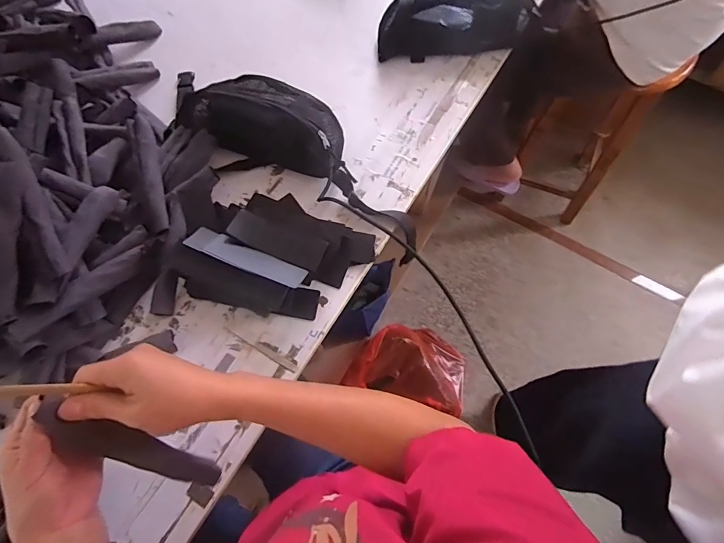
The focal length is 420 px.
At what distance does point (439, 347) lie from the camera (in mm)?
1308

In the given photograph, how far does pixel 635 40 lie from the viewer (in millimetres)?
777

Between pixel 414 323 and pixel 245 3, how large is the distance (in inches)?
38.94

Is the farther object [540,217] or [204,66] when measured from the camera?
[540,217]

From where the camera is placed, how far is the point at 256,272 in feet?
1.91

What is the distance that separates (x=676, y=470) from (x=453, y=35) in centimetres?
70.2

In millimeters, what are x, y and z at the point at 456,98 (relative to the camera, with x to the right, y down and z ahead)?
(163, -300, 726)

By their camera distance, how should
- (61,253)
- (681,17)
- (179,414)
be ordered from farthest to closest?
(681,17)
(61,253)
(179,414)

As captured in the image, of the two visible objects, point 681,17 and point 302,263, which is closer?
point 302,263

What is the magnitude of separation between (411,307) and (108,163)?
992 mm

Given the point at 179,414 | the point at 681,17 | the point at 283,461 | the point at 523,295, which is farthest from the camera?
the point at 523,295

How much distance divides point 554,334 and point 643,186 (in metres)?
0.55

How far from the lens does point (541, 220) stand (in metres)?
1.52

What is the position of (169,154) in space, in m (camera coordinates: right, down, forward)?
(-0.296, -0.179, 0.643)

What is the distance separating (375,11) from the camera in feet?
2.57

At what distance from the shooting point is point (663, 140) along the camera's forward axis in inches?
50.23

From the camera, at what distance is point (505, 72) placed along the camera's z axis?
3.348 ft

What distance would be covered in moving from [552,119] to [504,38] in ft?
1.71

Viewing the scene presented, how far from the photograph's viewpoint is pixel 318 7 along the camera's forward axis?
0.82 m

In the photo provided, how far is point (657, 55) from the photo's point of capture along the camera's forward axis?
80.4 centimetres

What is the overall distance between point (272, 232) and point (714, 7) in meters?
0.84

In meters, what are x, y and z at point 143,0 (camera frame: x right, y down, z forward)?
(-0.424, -0.526, 0.815)

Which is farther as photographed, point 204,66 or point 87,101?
point 204,66
